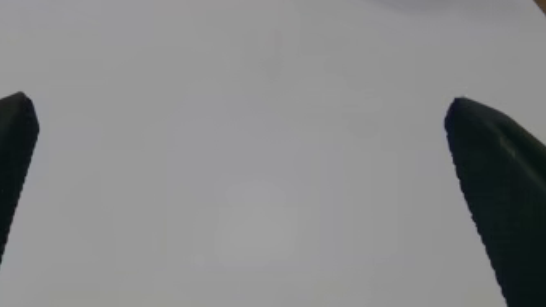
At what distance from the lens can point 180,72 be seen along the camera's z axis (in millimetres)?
353

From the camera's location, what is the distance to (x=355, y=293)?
0.863 feet

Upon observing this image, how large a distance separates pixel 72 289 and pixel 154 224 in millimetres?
52

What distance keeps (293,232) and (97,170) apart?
0.111 metres

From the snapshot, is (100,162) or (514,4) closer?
(100,162)

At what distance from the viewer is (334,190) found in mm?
305

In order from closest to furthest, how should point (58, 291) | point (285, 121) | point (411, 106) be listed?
1. point (58, 291)
2. point (285, 121)
3. point (411, 106)

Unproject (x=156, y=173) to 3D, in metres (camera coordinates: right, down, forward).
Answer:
(-0.065, 0.011, 0.290)

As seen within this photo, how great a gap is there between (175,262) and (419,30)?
0.291 metres

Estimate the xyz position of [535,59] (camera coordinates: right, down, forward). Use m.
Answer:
(0.200, -0.073, 0.436)

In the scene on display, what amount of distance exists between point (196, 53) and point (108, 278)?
0.606ft

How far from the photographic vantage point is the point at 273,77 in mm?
366

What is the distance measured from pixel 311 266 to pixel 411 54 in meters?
0.214

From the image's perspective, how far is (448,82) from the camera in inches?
15.62

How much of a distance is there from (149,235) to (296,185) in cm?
8.8

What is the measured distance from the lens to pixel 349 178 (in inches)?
12.35

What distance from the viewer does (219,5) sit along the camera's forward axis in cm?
41.9

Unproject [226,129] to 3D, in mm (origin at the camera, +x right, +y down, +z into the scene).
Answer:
(-29, -14, 323)

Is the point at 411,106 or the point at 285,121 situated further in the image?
the point at 411,106

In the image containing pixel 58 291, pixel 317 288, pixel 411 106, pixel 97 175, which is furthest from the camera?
pixel 411 106

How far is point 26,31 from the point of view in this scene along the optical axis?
35.6 centimetres

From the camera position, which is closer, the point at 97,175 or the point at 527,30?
the point at 97,175

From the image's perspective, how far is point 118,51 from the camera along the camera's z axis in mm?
358
